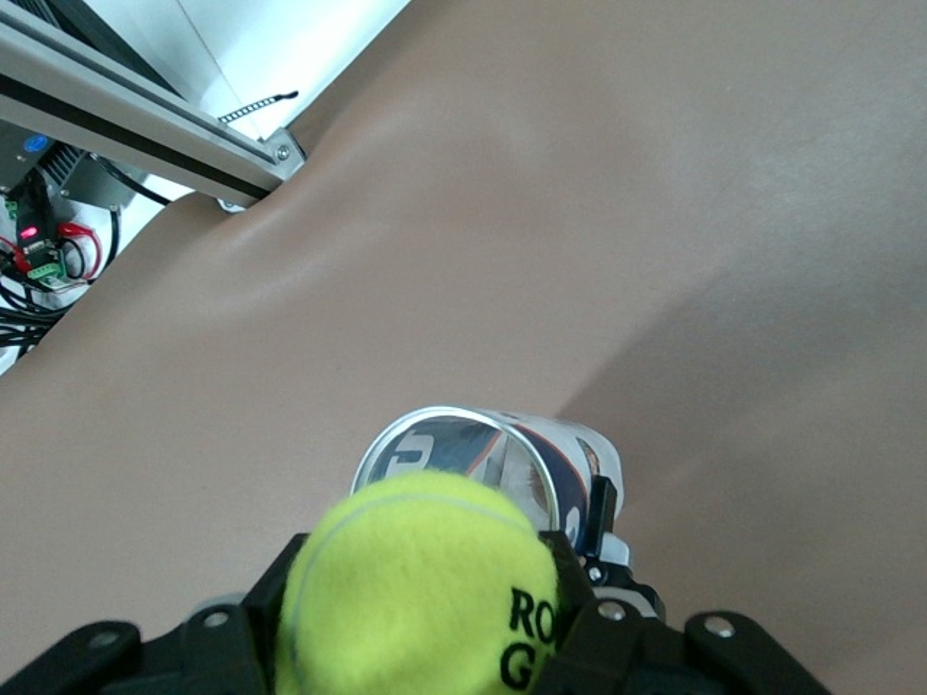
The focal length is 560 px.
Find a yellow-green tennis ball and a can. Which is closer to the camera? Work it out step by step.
Yellow-green tennis ball: at (423, 582), depth: about 11.1 cm
Can: at (542, 462), depth: about 19.4 cm
Depths: 11.1 < 19.4
Closer to the camera: yellow-green tennis ball
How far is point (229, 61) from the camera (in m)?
0.464
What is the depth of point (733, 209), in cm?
34.9
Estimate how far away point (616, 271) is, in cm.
36.9
